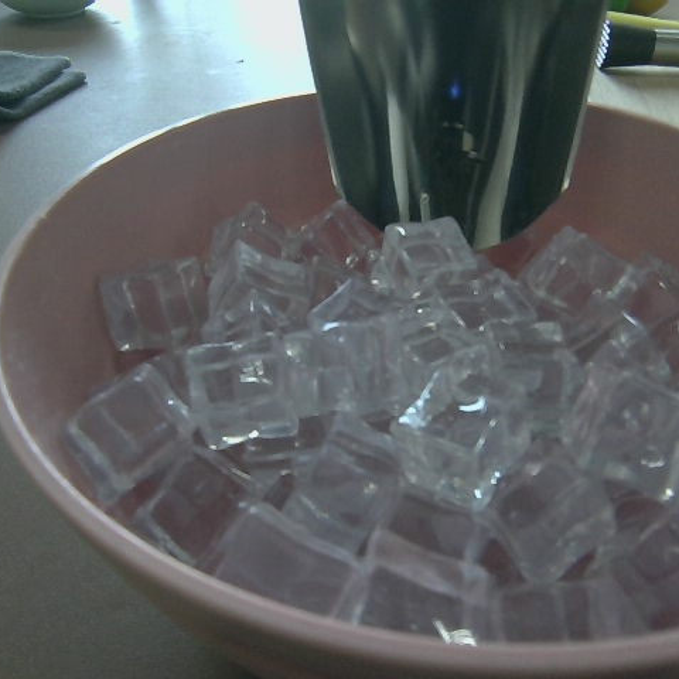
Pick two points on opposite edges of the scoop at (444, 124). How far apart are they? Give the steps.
True size ≈ 7.7 cm
Edge pixels: (324, 124), (580, 124)
Apparent size = 580 - 324 = 256 px
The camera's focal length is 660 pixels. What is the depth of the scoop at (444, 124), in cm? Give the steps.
Depth = focal length × true size / apparent size = 660 × 7.7 / 256 = 19.9 cm
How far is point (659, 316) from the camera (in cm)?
18.8
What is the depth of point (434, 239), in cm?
18.6
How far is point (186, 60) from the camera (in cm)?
56.1
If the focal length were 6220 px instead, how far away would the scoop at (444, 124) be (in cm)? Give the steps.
Depth = focal length × true size / apparent size = 6220 × 7.7 / 256 = 187.1 cm
